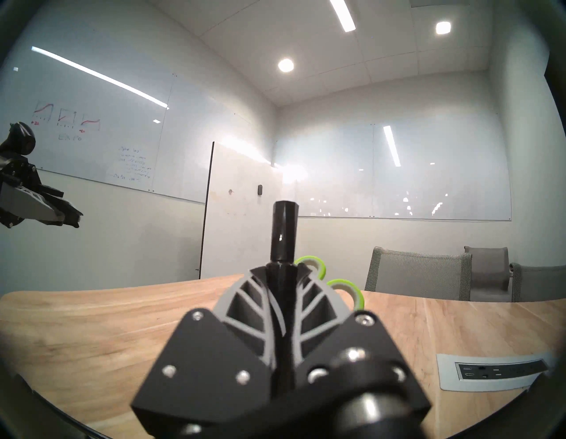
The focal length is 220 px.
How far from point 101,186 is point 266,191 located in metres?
1.764

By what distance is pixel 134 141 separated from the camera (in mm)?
1711

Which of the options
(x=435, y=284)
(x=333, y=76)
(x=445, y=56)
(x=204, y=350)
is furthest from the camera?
(x=333, y=76)

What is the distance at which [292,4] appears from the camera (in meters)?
1.693

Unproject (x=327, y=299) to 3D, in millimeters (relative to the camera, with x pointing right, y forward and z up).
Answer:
(19, 88, -36)

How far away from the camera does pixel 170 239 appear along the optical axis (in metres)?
2.005

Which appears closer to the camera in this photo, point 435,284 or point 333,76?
point 435,284

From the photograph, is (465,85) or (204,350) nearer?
(204,350)

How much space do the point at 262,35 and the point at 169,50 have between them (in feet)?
3.271

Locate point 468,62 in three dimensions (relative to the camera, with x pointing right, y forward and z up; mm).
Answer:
(2130, 1853, 1724)

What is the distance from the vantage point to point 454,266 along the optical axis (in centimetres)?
80.0

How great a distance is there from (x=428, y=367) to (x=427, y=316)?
29.5 cm

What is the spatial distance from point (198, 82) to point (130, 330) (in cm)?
259.6

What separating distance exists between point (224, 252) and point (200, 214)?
1.623ft

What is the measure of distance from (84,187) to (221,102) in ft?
5.789

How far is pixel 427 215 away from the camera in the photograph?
2.102 meters

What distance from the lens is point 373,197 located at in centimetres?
244.3

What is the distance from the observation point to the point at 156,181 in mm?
1896

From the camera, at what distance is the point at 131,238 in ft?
5.603

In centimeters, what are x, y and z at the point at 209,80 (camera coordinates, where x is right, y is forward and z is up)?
(-82.8, 233.5, 154.9)

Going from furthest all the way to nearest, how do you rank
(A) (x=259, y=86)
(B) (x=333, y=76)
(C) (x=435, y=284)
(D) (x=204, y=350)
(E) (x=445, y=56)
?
1. (A) (x=259, y=86)
2. (B) (x=333, y=76)
3. (E) (x=445, y=56)
4. (C) (x=435, y=284)
5. (D) (x=204, y=350)

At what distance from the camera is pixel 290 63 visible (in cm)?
247.9
